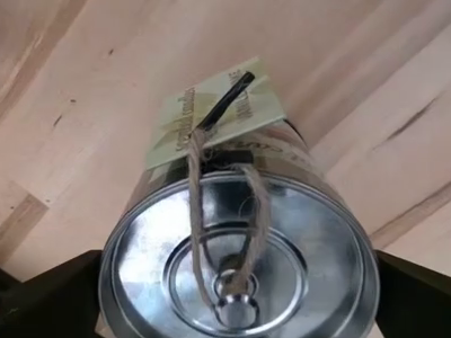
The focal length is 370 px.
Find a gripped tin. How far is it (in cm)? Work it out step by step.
Pixel: (311, 286)
Endpoints: (106, 321), (360, 226)
Size in the image = sqrt((360 - 106)^2 + (321 - 226)^2) = 271 px
True size: about 7.3 cm
Depth = focal length * true size / size in the image = 370 * 7.3 / 271 = 10.0 cm
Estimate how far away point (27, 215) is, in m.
0.193
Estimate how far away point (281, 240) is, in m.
0.093
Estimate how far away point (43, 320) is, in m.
0.073
